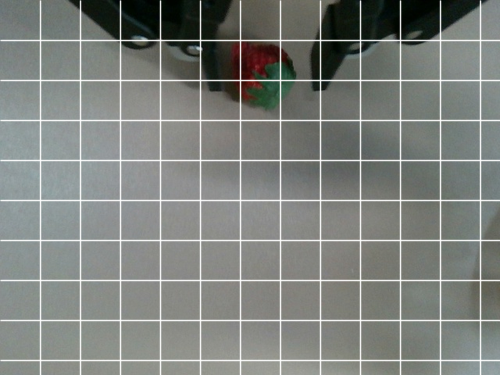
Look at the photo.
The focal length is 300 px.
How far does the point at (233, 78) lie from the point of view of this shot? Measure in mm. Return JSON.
{"value_mm": 157}
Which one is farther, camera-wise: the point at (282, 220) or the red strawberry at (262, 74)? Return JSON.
{"value": "point at (282, 220)"}
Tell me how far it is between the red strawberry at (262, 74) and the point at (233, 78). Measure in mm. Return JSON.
{"value_mm": 17}
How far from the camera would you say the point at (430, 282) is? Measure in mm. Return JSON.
{"value_mm": 218}
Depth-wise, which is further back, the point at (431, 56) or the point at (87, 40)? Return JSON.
{"value": "point at (431, 56)"}
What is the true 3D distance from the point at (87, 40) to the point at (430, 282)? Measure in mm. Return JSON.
{"value_mm": 264}
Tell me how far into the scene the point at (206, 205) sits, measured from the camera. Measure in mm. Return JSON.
{"value_mm": 170}
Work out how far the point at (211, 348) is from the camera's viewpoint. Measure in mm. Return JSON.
{"value_mm": 181}
